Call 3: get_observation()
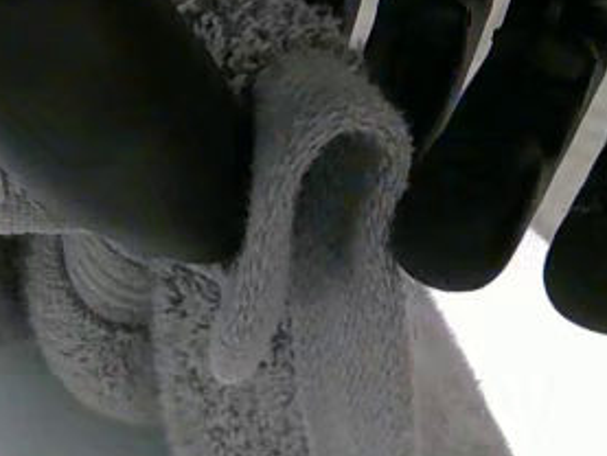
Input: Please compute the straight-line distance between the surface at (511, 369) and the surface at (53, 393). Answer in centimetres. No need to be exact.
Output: 27cm
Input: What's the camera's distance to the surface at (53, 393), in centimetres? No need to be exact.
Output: 30cm
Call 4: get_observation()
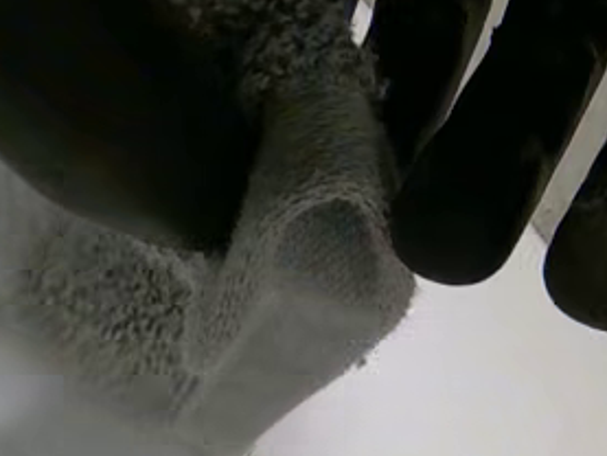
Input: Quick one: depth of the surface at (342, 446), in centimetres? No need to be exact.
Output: 41cm
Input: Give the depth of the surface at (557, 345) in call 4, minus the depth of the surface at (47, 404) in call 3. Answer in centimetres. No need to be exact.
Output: 35cm
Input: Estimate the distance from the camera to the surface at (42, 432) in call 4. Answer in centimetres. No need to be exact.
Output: 31cm
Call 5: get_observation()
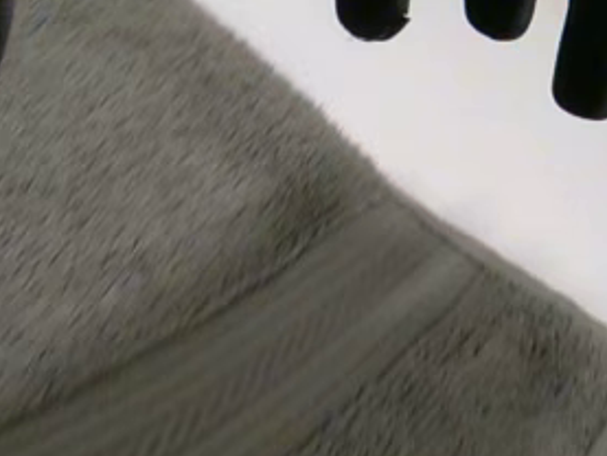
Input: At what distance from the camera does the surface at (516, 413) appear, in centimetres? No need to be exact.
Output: 23cm
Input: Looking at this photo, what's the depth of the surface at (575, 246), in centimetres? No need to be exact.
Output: 30cm
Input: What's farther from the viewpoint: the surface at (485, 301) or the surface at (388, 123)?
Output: The surface at (388, 123)
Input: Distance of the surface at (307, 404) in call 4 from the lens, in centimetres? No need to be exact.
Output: 41cm
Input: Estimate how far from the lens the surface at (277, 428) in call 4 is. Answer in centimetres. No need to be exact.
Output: 39cm
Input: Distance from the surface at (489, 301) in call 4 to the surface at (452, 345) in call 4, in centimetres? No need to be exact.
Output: 8cm
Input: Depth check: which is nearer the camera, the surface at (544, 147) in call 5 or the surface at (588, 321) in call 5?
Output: The surface at (588, 321) in call 5
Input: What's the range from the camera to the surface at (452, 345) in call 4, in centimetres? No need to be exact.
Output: 53cm
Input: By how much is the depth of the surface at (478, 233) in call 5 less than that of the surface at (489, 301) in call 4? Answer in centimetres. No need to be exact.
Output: 33cm
